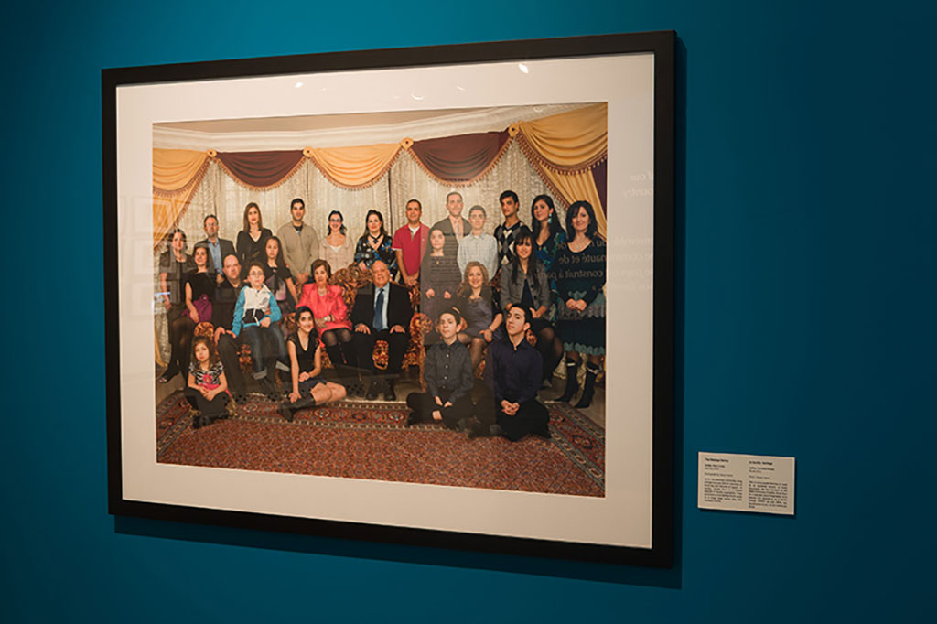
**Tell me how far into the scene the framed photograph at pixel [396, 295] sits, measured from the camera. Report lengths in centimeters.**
Maybe 172.8cm.

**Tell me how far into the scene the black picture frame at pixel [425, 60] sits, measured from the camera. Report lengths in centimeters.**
Maybe 170.3cm.

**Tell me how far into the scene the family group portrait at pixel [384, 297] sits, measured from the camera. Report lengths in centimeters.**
Maybe 173.2cm.

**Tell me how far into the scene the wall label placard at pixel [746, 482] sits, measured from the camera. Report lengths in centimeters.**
Maybe 162.7cm.

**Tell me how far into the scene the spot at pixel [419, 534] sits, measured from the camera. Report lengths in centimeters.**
Maybe 174.0cm.

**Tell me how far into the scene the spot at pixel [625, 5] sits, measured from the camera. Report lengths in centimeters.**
Maybe 164.5cm.

